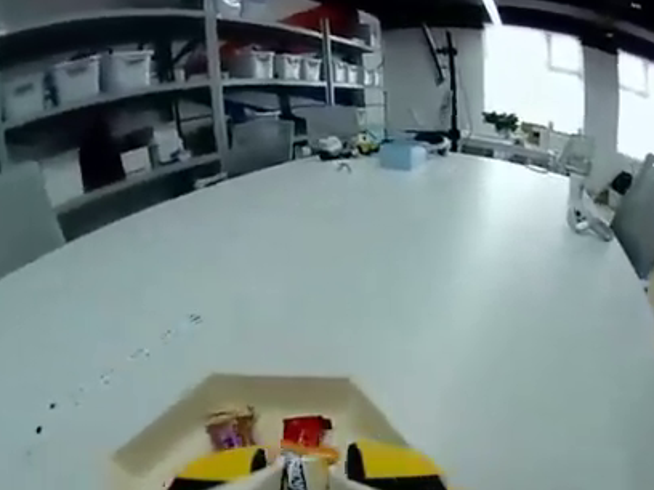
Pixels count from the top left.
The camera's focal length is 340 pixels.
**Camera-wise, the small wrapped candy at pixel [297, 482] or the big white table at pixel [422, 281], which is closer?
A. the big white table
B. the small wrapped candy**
B

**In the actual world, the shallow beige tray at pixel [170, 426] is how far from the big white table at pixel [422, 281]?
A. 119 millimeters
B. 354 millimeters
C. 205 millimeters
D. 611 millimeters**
B

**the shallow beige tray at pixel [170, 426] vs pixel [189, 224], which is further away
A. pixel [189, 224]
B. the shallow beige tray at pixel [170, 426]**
A

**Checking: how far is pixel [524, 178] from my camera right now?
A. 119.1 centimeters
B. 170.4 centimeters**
A

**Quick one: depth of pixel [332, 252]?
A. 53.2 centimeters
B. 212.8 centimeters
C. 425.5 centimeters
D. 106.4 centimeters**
A

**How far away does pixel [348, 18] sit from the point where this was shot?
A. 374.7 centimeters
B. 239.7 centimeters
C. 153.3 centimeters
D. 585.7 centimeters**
A

